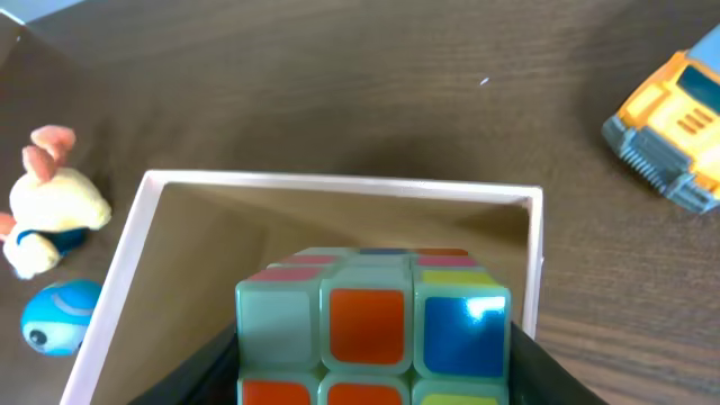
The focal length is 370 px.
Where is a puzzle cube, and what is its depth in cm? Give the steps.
Pixel: (345, 388)
Opposite edges: (320, 388), (407, 388)
Size in pixels = 407 - 320 = 87 px
Physical size: about 1.8 cm
Depth = focal length * physical size / size in pixels = 370 * 1.8 / 87 = 7.7 cm
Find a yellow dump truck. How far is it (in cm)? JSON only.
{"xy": [660, 133], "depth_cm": 15.0}
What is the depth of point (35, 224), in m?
0.340
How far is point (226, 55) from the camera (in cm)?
38.4
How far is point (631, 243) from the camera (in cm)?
17.7
